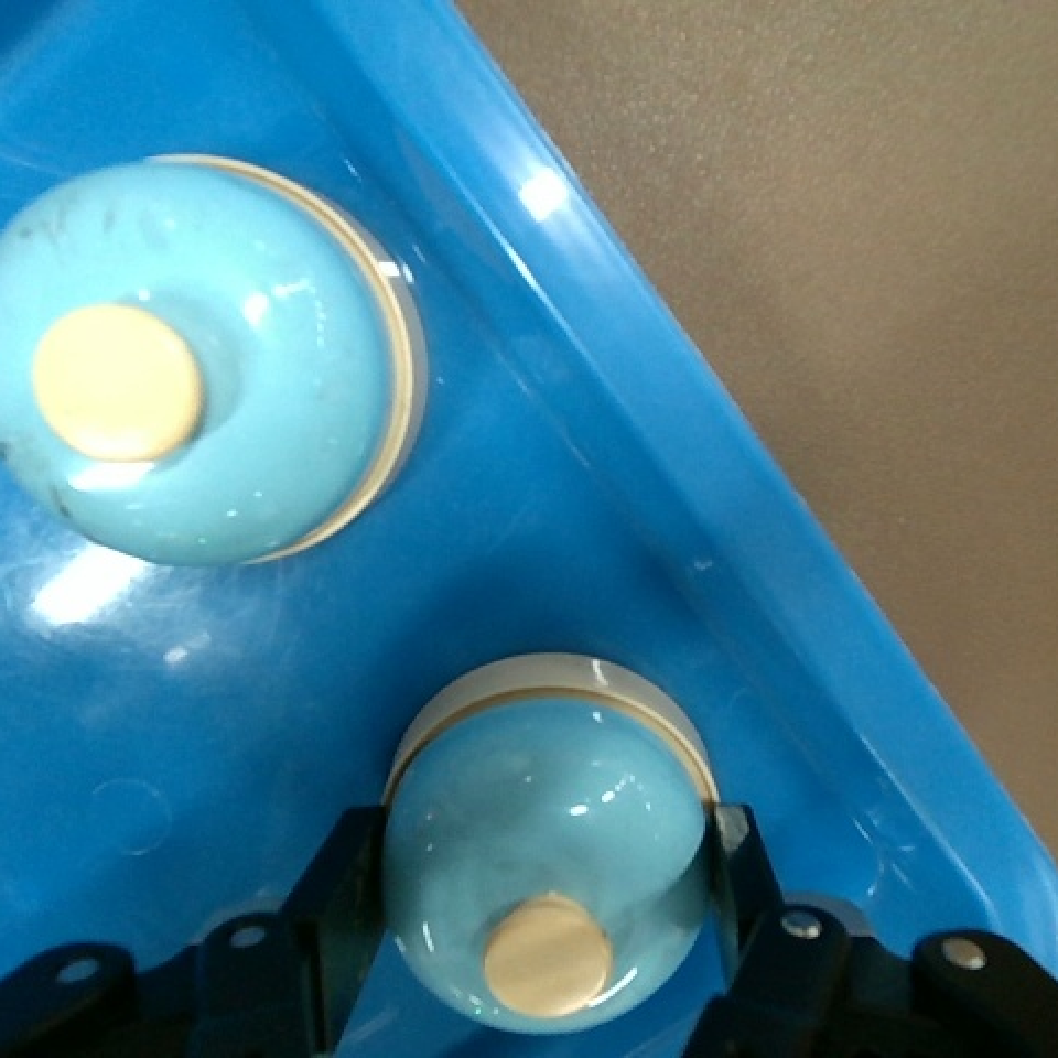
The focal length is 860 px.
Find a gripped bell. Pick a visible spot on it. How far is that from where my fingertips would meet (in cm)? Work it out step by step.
Where the fingertips would meet: at (546, 843), depth ≈ 16.4 cm
Gripped bell: at (543, 862), depth ≈ 12.8 cm
Forward = object depth - fingertip depth = 12.8 - 16.4 = -3.6 cm
Right of the fingertips ≈ 0.2 cm
Down from the fingertips ≈ -1.0 cm
Straight-line distance = √(forward² + right² + down²) = √((-3.6)² + 0.2² + (-1.0)²) = 3.7 cm
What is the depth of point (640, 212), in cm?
14.5
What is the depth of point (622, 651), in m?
0.16
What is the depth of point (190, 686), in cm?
16.0
